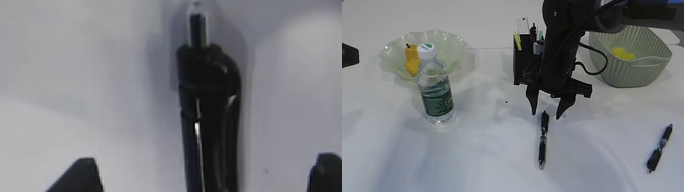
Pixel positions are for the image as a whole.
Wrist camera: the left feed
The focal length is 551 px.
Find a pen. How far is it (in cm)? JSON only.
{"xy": [211, 180], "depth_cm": 14.5}
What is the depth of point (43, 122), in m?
0.154
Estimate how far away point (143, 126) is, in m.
0.152
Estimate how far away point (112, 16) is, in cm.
14.1
